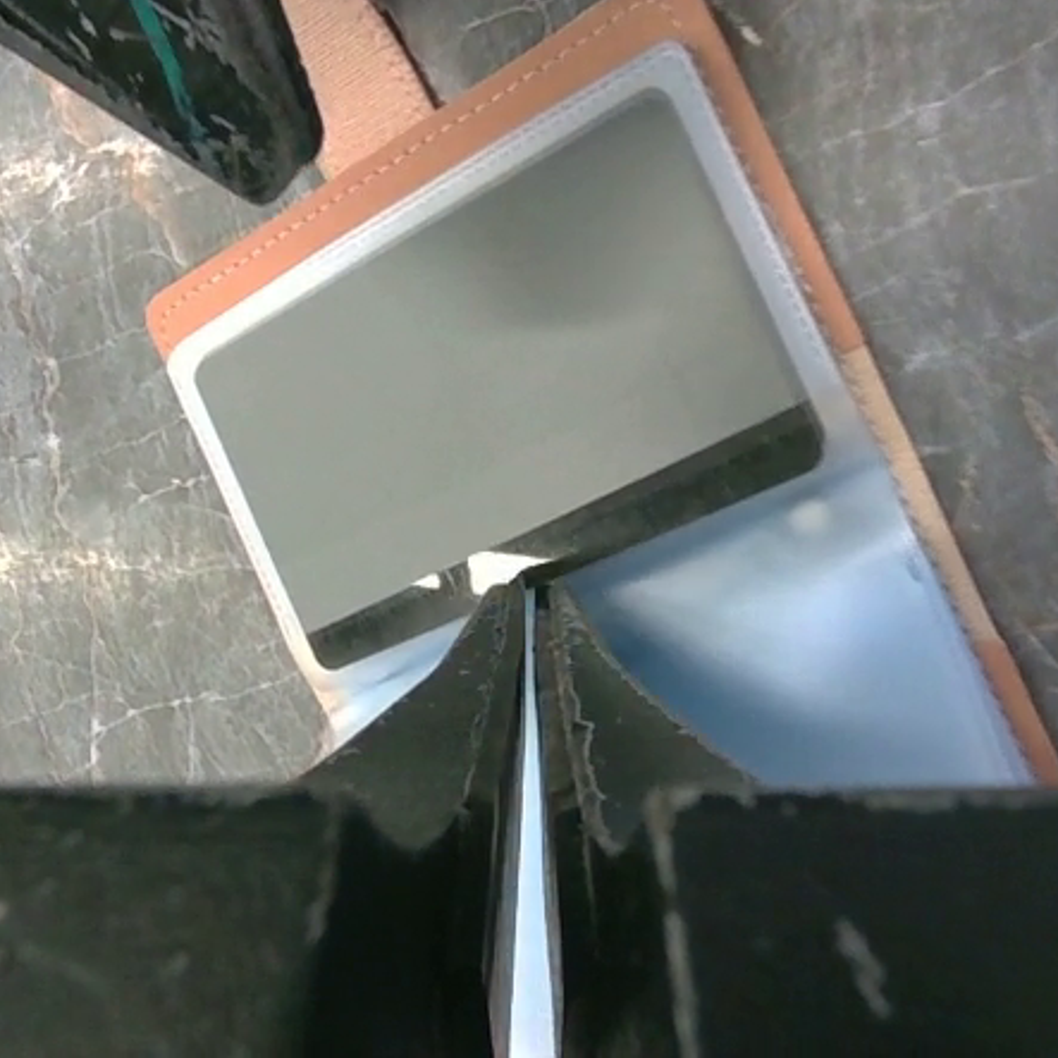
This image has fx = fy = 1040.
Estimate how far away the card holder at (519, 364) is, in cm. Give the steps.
Physical span ~ 10.3 cm
Edges: (284, 636), (875, 366)
Span in the image = sqrt((875 - 284)**2 + (636 - 366)**2) = 650 px
Distance from the camera = focal length * physical span / span in the image = 1040 * 10.3 / 650 = 16.5 cm
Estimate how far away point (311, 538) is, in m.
0.168
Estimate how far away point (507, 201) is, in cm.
15.1
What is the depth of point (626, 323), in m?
0.146
